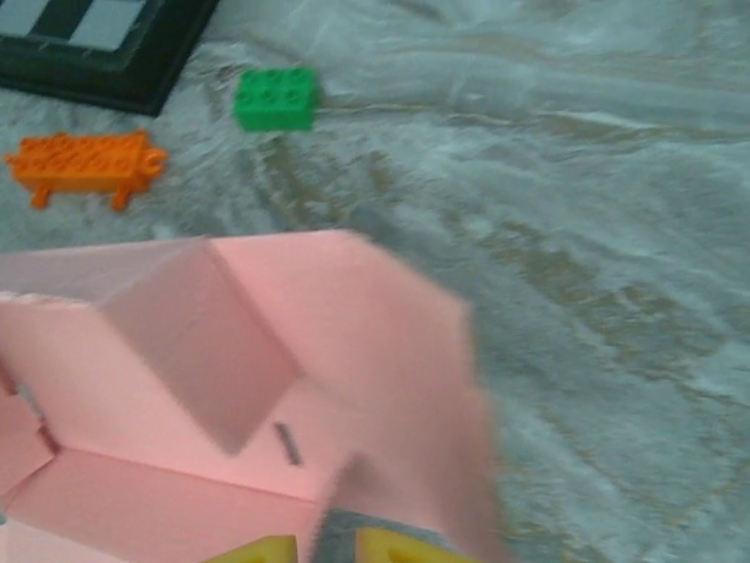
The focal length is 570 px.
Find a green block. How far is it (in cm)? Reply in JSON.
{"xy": [276, 98], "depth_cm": 34.5}
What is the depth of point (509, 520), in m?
0.26
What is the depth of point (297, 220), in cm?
33.7
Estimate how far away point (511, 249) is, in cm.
30.0
